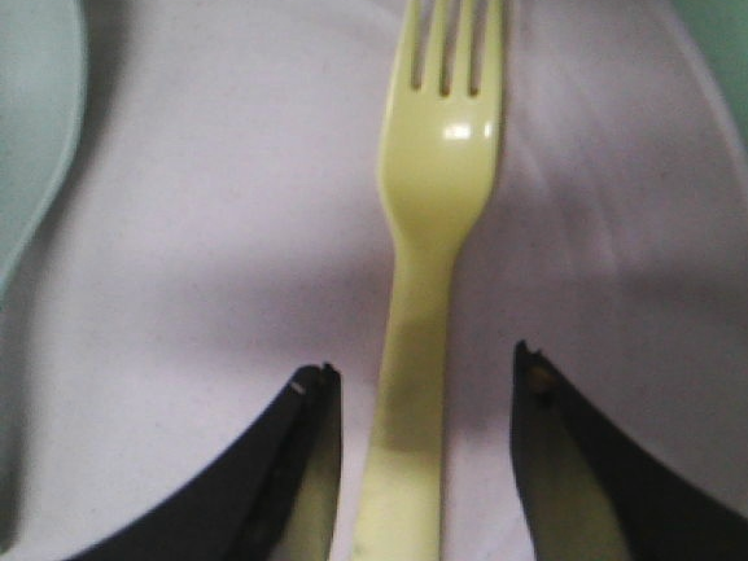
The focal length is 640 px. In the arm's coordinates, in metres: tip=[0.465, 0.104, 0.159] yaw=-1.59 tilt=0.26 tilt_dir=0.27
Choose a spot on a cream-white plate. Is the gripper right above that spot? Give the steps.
Cream-white plate: at (211, 257)
Going straight down, the gripper lands at: (434, 365)
Gap right in the picture ≈ -0.051 m
Gap up in the picture ≈ 0.025 m
Picture right, in the arm's axes = (cos(yaw), sin(yaw)) = (cos(-1.59), sin(-1.59)) = (-0.019, -1.000)
Picture up, in the arm's axes = (-sin(yaw), cos(yaw)) = (1.000, -0.019)
Move = gap right × picture right + gap up × picture up = -0.051 × (-0.019, -1.000) + 0.025 × (1.000, -0.019) = (0.026, 0.051) m
New position = tip + move = (0.465, 0.104) + (0.026, 0.051) = (0.491, 0.155) m
Distance to move = √(0.026² + 0.051²) = 0.057 m
Lined up (within 0.02 m)? 0.057 ≥ 0.02, so no
